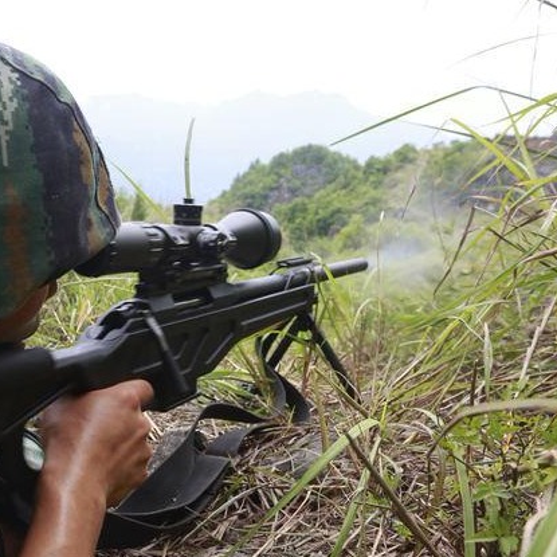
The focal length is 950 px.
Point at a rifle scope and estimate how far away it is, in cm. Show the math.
Location: (188, 246)
Opposite edges: (75, 270), (279, 232)
Span in pixels = √((279 - 75)² + (270 - 232)²) = 208 px
True span ≈ 19.0 cm
Depth = focal length × true span / span in pixels = 950 × 19.0 / 208 = 86.8 cm
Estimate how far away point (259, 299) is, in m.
0.976
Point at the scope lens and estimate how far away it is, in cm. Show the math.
Location: (251, 238)
Opposite edges: (236, 211), (265, 262)
Span in pixels = √((265 - 236)² + (262 - 211)²) = 59 px
True span ≈ 6.0 cm
Depth = focal length × true span / span in pixels = 950 × 6.0 / 59 = 96.6 cm
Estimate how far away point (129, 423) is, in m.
0.764
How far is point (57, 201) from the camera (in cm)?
67.1
